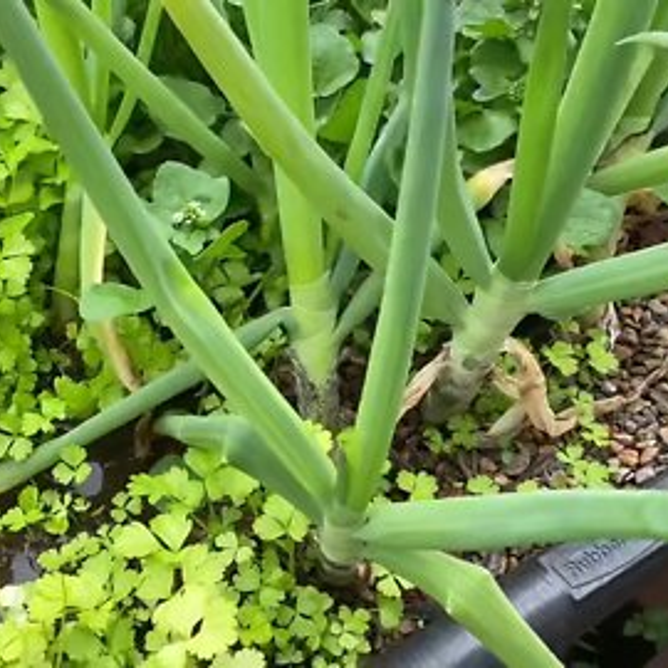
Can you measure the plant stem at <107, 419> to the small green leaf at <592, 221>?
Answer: Going straight from the plant stem at <107, 419> to the small green leaf at <592, 221> covers 287 mm.
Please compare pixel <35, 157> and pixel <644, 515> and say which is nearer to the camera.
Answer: Looking at pixel <35, 157> and pixel <644, 515>, what sits nearer the lens is pixel <644, 515>.
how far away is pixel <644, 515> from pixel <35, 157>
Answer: A string stretched from pixel <35, 157> to pixel <644, 515> would measure 476 mm.
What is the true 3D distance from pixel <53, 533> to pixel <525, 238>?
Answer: The Euclidean distance from pixel <53, 533> to pixel <525, 238> measures 325 mm.
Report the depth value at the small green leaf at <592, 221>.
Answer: The small green leaf at <592, 221> lies at roughly 1108 mm from the camera.
